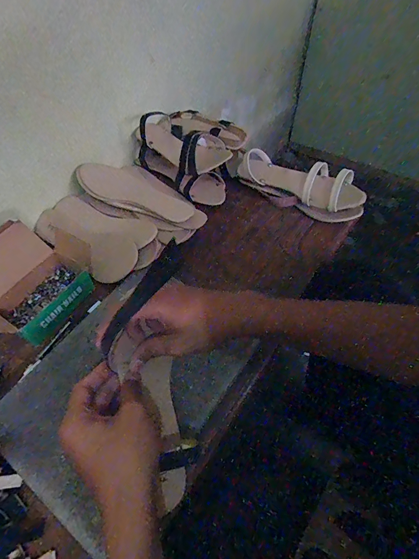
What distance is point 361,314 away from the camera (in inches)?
14.01

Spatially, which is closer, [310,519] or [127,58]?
[310,519]

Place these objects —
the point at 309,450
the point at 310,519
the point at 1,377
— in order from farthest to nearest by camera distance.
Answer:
the point at 1,377 > the point at 309,450 > the point at 310,519

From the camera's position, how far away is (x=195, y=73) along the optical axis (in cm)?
88.7

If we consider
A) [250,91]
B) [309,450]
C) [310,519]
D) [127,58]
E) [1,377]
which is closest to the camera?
[310,519]

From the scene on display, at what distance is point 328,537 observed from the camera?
303 millimetres

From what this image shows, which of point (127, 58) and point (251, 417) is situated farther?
point (127, 58)

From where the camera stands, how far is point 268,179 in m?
0.60

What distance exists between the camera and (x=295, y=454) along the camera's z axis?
0.35 m

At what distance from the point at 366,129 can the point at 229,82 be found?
37.3 cm

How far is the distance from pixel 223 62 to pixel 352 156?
446mm

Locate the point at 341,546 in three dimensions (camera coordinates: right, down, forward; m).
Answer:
(0.123, 0.249, 0.296)

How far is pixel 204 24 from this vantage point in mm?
748

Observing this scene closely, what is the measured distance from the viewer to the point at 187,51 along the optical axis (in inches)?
33.26

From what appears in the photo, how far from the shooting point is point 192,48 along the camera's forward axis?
82.7cm

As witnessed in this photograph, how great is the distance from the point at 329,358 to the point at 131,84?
60.0cm

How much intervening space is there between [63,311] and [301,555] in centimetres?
39.3

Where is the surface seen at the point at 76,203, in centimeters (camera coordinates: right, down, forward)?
(-24.2, -13.8, 57.6)

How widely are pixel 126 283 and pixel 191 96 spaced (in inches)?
29.31

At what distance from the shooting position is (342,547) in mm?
296

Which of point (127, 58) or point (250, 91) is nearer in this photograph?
point (127, 58)

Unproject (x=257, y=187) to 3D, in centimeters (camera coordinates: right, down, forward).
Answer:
(9.0, -17.2, 59.7)

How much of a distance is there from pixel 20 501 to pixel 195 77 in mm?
996
